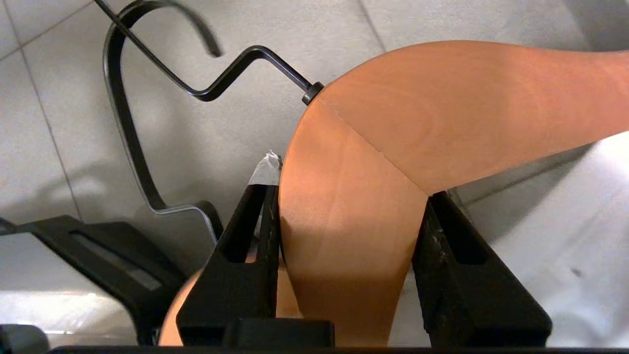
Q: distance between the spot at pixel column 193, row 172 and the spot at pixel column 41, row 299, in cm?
approximately 29.0 cm
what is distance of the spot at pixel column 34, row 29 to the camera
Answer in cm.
approximately 66.3 cm
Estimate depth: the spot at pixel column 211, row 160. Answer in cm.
approximately 54.5 cm
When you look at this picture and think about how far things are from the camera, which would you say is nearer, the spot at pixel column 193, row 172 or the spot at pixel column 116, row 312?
the spot at pixel column 116, row 312
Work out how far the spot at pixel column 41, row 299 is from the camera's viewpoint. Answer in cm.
approximately 29.4 cm
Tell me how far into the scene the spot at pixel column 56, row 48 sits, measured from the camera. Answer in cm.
approximately 64.6 cm
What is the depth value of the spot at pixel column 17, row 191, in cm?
approximately 66.0 cm
